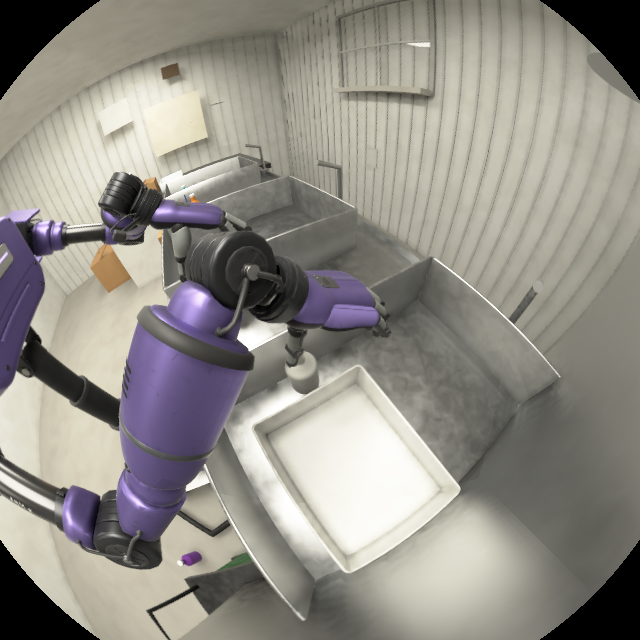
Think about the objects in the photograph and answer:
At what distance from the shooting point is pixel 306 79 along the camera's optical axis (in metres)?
2.210

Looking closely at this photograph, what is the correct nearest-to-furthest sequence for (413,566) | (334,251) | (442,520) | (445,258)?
1. (413,566)
2. (442,520)
3. (334,251)
4. (445,258)

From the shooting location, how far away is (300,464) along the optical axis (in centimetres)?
60.2

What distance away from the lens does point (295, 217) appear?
1.487m

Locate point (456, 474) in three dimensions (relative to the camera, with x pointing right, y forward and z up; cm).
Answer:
(42.7, 53.2, -48.4)

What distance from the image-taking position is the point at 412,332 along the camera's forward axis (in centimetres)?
87.2

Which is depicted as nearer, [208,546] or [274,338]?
[274,338]

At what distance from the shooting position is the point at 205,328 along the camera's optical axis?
20.0cm

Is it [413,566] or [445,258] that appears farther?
[445,258]

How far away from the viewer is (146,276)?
2.506 metres

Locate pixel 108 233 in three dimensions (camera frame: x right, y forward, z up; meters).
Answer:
(-0.779, 0.568, 0.319)

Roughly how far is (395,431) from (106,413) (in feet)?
3.490

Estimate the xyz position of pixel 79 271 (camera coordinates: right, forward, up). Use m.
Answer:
(-4.728, 2.774, 0.953)

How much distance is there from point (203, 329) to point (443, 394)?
30.68 inches

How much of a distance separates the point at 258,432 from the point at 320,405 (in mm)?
221

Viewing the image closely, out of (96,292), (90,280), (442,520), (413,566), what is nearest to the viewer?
(413,566)

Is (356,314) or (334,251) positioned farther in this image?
(334,251)

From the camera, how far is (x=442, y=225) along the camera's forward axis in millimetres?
2062

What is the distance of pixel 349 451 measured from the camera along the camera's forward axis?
619 millimetres

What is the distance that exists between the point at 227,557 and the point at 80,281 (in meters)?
5.229

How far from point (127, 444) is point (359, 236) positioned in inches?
53.64

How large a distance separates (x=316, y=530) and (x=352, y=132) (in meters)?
3.530

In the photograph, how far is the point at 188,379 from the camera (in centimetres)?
17.3
